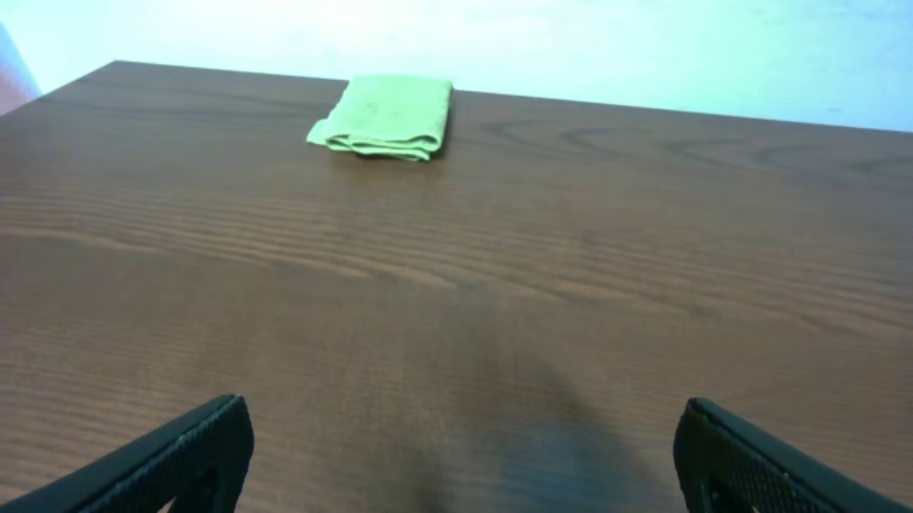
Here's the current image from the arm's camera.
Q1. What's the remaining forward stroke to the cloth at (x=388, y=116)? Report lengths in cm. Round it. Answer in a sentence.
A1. Looking down the gripper's axis, the fingertips are behind the cloth at (x=388, y=116) by 40 cm.

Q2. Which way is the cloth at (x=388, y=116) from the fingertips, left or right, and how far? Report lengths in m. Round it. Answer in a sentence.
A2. With respect to the gripper tips, the lateral displacement of the cloth at (x=388, y=116) is 0.07 m to the left.

